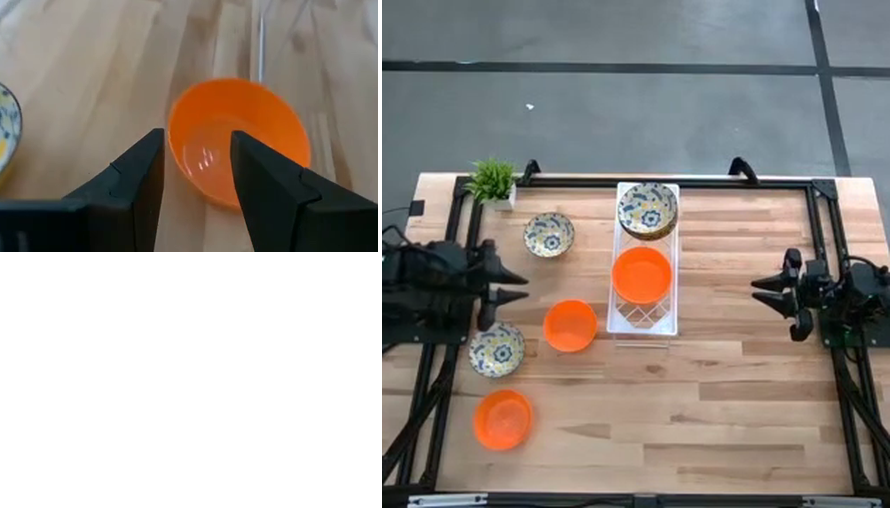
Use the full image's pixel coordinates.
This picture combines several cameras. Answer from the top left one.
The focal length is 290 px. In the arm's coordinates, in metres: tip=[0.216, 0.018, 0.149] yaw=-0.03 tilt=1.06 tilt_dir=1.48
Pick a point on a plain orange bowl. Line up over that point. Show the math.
Plain orange bowl: pixel (208, 129)
Going straight down, the gripper lands at: (169, 245)
Offset right in the image ≈ 0.037 m
Offset up in the image ≈ 0.103 m
Image right, in the arm's axes = (cos(yaw), sin(yaw)) = (cos(-0.03), sin(-0.03)) = (1.000, -0.030)
Image up, in the arm's axes = (-sin(yaw), cos(yaw)) = (0.030, 1.000)
Move = offset right × image right + offset up × image up = 0.037 × (1.000, -0.030) + 0.103 × (0.030, 1.000) = (0.040, 0.102) m
New position = tip + move = (0.216, 0.018) + (0.040, 0.102) = (0.256, 0.120) m
Distance to move = √(0.040² + 0.102²) = 0.110 m
Already lined up (within 0.02 m)? 0.110 ≥ 0.02, so no
